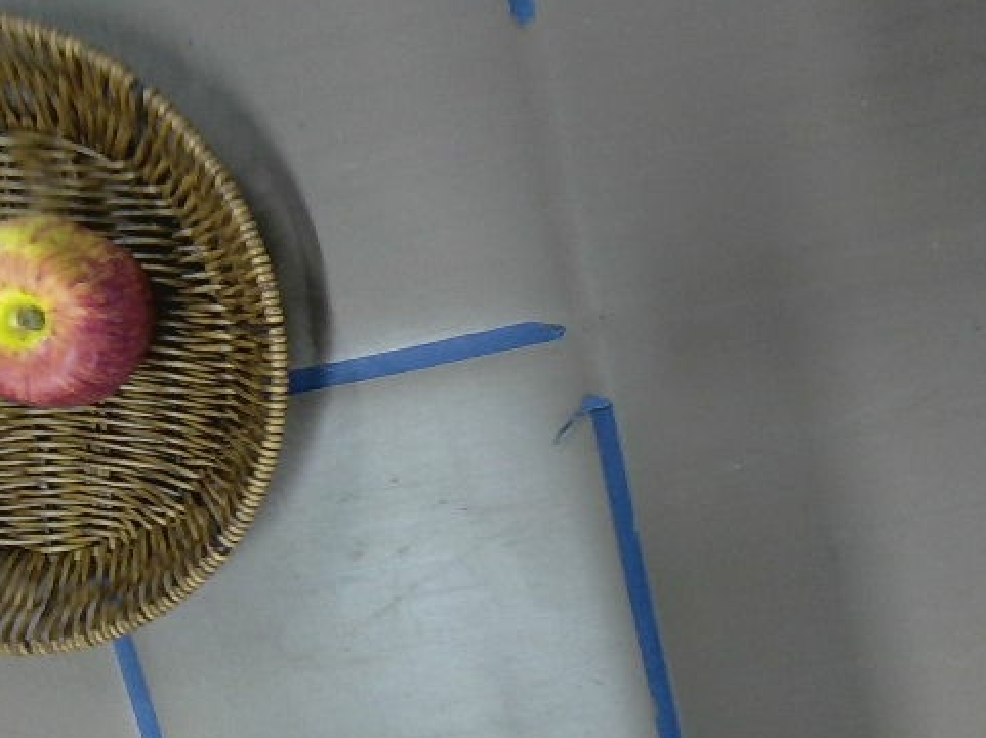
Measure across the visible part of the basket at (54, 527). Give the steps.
Actual size: about 22.9 cm
Edges: (90, 50), (90, 646)
Size in the image = 646 - 50 = 596 px
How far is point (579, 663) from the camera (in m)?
0.423
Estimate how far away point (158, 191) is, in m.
0.384
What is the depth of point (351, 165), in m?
0.386
